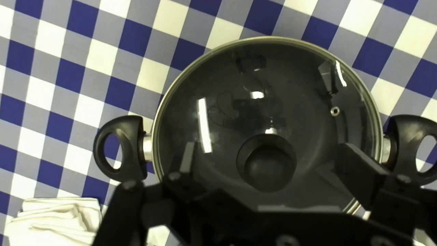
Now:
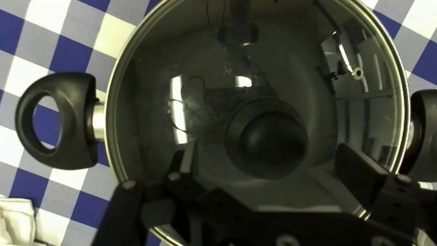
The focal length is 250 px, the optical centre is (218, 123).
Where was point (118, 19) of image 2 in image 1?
[154, 62]
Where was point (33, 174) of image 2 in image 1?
[98, 180]
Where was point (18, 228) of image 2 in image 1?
[90, 219]
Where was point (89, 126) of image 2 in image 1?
[140, 152]
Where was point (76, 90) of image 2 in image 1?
[131, 128]
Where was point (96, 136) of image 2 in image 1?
[145, 158]
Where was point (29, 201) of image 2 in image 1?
[96, 199]
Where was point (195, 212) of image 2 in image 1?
on the gripper
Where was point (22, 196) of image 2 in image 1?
[91, 196]
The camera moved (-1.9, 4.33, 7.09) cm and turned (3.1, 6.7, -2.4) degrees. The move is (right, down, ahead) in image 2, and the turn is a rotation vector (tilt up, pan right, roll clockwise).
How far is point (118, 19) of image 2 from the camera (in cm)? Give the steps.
In image 1: (154, 62)
Lens distortion: small
With the camera's turn undone = (154, 62) rotated by (-3.1, -6.7, 2.4) degrees = (125, 71)
Shift in y = 71 - 19 = 52 px
Pixels from centre = 71 - 123 = -52 px
Depth = (focal length * move down - pixels from centre * move ahead) / shift = (250 * 4.33 - (-52) * 7.09) / 52 = (1082.5 - (-368.68)) / 52 = 1451.18 / 52 = 27.9 cm
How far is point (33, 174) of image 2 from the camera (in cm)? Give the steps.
In image 1: (98, 180)
Lens distortion: small
With the camera's turn undone = (98, 180) rotated by (-3.1, -6.7, 2.4) degrees = (55, 193)
Shift in x = 55 - 33 = 22 px
Pixels from centre = 55 - 218 = -163 px
Depth = (focal length * move right - pixels from centre * move ahead) / shift = (250 * (-1.9) - (-163) * 7.09) / 22 = (-475 - (-1155.67)) / 22 = 680.67 / 22 = 30.9 cm
